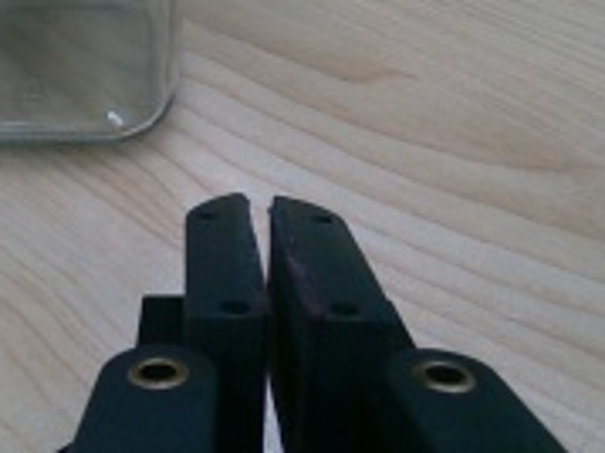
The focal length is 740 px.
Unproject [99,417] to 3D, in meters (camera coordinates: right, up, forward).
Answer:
(-0.018, -0.017, 0.063)

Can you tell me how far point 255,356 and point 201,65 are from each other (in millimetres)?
131

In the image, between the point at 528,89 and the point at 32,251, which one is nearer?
the point at 32,251

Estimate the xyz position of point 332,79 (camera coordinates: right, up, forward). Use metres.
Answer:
(0.007, 0.038, 0.195)

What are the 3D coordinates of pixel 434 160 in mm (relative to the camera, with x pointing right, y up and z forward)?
(30, 16, 180)

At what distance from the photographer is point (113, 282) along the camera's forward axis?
0.14 metres

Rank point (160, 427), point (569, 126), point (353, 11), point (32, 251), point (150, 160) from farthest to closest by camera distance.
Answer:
point (353, 11)
point (569, 126)
point (150, 160)
point (32, 251)
point (160, 427)

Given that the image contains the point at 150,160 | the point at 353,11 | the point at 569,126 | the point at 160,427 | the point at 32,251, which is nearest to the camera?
the point at 160,427

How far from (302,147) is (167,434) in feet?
0.40

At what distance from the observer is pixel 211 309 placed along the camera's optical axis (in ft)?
0.25

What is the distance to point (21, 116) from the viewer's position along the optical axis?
0.16 m

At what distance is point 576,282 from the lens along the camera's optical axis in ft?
0.53

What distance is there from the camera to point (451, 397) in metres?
0.07

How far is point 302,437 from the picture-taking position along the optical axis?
0.258 feet

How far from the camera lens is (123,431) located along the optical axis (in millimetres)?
61

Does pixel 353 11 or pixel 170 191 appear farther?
pixel 353 11

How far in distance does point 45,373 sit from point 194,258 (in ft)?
0.20

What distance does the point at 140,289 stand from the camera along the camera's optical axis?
0.14m

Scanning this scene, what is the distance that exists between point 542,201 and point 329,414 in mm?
113

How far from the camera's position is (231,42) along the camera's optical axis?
20.1cm

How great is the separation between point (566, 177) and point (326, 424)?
0.402 feet

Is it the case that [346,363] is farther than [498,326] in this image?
No

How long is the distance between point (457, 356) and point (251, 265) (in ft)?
0.08
